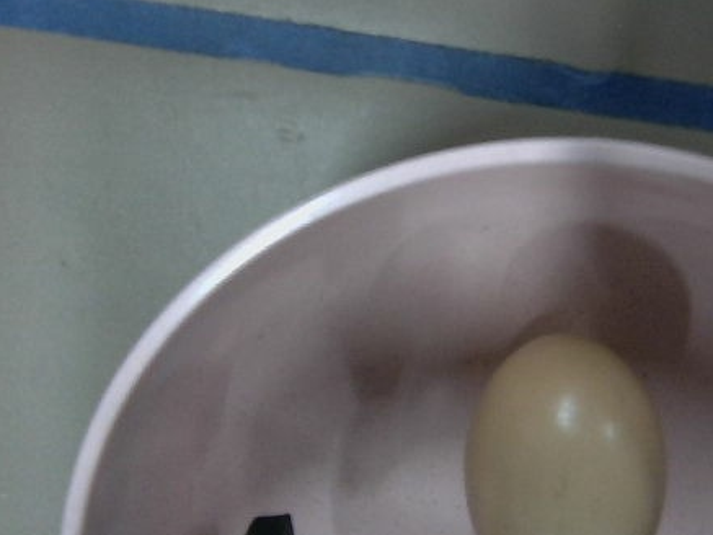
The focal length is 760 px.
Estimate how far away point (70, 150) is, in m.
0.172
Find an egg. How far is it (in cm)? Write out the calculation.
Position in the image: (566, 473)
Edges: (465, 473), (664, 473)
Apparent size = 664 − 465 = 199 px
Actual size ≈ 4.0 cm
Distance from the camera = focal length × actual size / apparent size = 760 × 4.0 / 199 = 15.3 cm
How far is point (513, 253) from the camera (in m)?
0.151
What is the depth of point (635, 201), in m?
0.119
